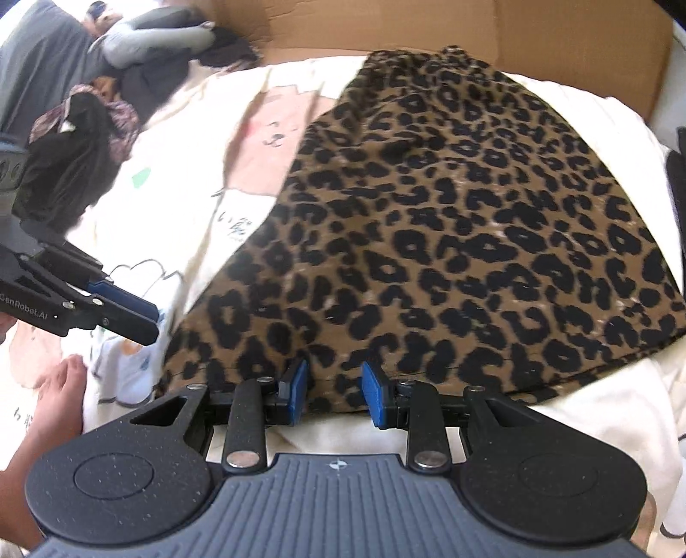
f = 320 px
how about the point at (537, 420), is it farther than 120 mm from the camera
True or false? false
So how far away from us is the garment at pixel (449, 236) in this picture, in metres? ~0.219 m
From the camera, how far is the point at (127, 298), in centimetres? ~18.7 cm
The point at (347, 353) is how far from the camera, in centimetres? ~19.2 cm
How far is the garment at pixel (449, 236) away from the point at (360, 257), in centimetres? ~6.8 cm
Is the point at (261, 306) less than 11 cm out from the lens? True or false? false
